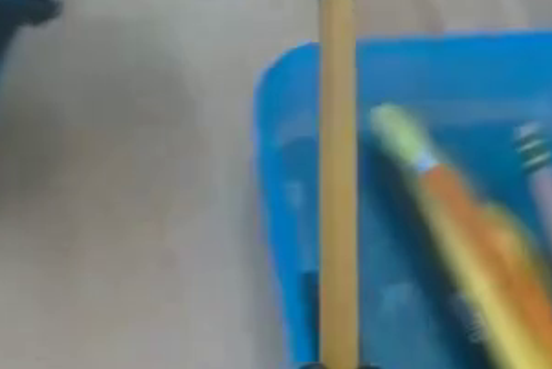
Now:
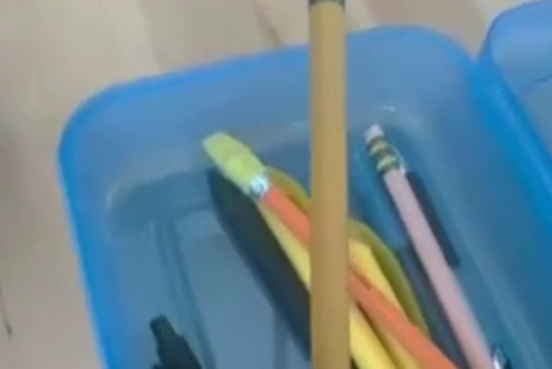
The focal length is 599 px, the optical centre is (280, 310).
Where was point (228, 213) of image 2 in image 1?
[382, 183]
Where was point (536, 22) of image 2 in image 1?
out of view
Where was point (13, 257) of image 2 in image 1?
[178, 190]
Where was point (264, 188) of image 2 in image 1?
[428, 164]
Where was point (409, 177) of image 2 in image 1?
out of view
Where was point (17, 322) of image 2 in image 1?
[179, 252]
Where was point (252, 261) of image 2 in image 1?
[404, 232]
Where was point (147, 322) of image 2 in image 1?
[302, 272]
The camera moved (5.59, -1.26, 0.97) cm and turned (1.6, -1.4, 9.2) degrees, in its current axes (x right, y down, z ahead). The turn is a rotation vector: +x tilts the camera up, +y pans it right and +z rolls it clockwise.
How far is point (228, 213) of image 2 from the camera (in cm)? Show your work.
Match in image 1: (382, 183)
Lens distortion: small
Corrected for the turn = (382, 183) rotated by (-1.6, 1.4, -9.2) degrees = (376, 184)
Disparity in x = 376 - 228 = 148 px
Pixels from centre = 376 - 280 = 96 px
Depth = (focal length * move right - pixels from centre * move ahead) / disparity = (599 * 5.59 - 96 * 0.97) / 148 = (3348.41 - 93.12) / 148 = 3255.29 / 148 = 22.0 cm
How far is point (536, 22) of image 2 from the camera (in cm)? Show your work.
Match in image 1: out of view, so can't triangulate
Depth ~ 21.6 cm
